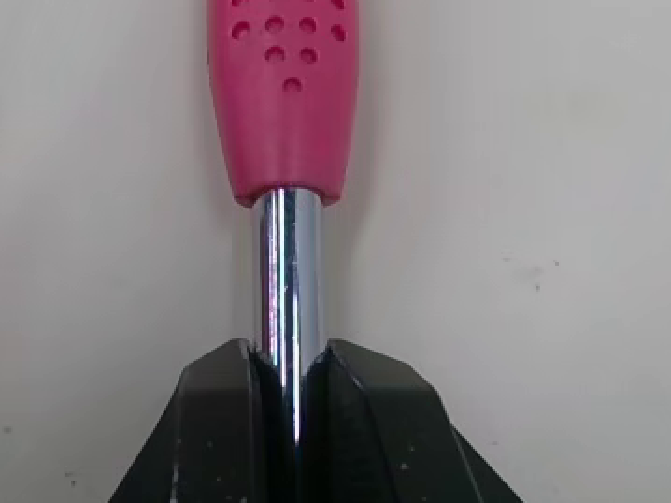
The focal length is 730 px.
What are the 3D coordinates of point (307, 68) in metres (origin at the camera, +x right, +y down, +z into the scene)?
(-0.004, -0.024, 0.097)

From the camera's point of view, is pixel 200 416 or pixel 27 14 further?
pixel 27 14

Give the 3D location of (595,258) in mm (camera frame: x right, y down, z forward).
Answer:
(36, 1, 110)

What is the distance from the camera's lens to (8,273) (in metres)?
0.099

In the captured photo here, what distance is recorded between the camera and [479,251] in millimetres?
108

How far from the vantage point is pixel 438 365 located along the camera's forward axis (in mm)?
102

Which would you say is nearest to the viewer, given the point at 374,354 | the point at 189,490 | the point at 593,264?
the point at 189,490

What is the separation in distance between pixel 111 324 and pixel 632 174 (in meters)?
0.078

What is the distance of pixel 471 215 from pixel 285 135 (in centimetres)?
3.1

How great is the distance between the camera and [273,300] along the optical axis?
0.092 metres

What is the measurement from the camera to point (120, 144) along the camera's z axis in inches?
4.23

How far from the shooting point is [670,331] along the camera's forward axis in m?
0.107

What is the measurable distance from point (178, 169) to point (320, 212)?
0.024 metres

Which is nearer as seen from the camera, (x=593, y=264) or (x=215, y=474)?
(x=215, y=474)

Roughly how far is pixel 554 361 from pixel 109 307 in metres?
0.062

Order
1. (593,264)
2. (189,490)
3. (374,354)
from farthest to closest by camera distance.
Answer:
(593,264), (374,354), (189,490)

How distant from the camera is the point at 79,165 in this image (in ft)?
0.346

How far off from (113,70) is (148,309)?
38mm

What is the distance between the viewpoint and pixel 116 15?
0.114 m

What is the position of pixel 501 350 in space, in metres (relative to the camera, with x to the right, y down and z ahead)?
(0.022, 0.014, 0.104)

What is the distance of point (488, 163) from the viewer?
112 mm

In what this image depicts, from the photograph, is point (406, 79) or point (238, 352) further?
point (406, 79)

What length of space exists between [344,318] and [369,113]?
3.2cm
